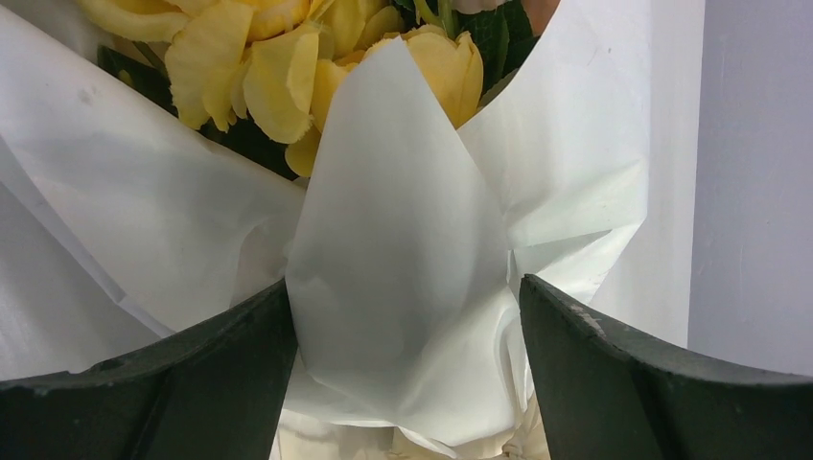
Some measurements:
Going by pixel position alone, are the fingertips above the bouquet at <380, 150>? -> No
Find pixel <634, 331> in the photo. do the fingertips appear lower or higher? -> Higher
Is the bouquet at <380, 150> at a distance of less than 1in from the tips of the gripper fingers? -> No
